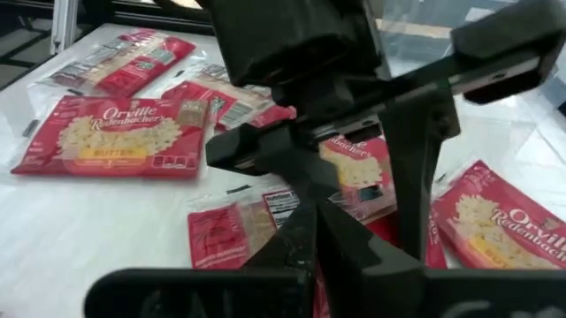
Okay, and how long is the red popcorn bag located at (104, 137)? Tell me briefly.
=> Approximately 155 millimetres.
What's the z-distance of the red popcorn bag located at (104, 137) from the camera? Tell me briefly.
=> Roughly 269 millimetres from the viewpoint.
